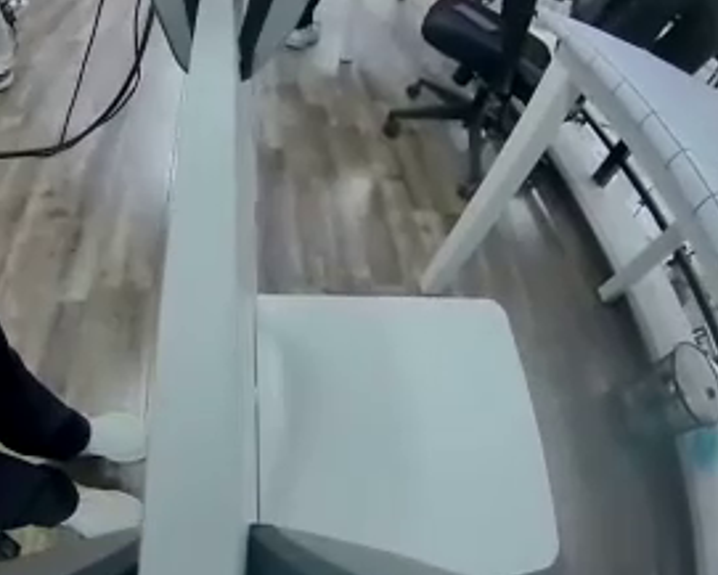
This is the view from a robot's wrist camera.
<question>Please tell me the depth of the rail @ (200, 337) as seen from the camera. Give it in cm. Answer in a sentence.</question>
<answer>The camera is separated from the rail @ (200, 337) by 8.6 centimeters.</answer>
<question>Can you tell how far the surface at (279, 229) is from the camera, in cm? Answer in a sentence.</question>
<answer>The depth of the surface at (279, 229) is 119.5 centimeters.</answer>
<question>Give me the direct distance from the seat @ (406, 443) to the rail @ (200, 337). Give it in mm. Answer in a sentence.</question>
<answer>The actual distance between the seat @ (406, 443) and the rail @ (200, 337) is close to 445 millimeters.</answer>
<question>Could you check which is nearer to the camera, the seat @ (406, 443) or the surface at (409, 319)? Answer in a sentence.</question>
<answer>Between the seat @ (406, 443) and the surface at (409, 319), the lens is nearest to the seat @ (406, 443).</answer>
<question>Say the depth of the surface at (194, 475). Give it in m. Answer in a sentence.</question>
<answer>The distance between the lens and the surface at (194, 475) is 0.071 meters.</answer>
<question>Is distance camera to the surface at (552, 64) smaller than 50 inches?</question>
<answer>yes</answer>
